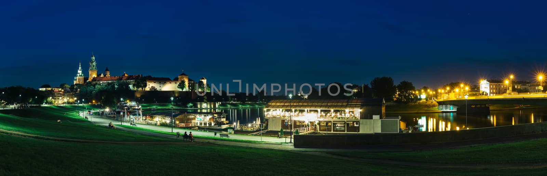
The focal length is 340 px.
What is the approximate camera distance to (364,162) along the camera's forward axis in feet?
79.3

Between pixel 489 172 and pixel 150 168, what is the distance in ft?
54.6

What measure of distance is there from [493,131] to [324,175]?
1121 inches

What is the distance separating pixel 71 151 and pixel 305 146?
22.3 m

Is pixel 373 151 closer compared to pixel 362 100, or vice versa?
pixel 373 151

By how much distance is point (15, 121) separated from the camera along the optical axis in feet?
121

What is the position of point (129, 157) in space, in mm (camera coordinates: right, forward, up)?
(-7658, 18250, -3679)

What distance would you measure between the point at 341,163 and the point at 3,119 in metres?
36.4

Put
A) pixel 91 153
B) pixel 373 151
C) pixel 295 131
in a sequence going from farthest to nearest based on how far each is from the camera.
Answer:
pixel 295 131, pixel 373 151, pixel 91 153

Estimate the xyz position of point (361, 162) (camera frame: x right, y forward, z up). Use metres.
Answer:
(6.11, 23.97, -5.19)

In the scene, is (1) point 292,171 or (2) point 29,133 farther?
(2) point 29,133

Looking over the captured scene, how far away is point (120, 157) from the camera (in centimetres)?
1784

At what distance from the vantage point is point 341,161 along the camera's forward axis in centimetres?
2323

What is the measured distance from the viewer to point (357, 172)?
18.5 m

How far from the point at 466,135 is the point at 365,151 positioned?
12.7m

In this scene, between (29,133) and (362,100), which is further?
(362,100)

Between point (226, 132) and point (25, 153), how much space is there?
128ft

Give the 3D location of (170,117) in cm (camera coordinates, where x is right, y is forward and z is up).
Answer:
(-2221, 7444, -643)

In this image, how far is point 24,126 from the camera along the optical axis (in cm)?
3312

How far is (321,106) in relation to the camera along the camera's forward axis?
5503 cm

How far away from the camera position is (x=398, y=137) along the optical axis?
116 ft

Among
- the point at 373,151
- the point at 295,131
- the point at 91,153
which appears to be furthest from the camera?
the point at 295,131

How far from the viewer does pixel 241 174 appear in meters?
16.6
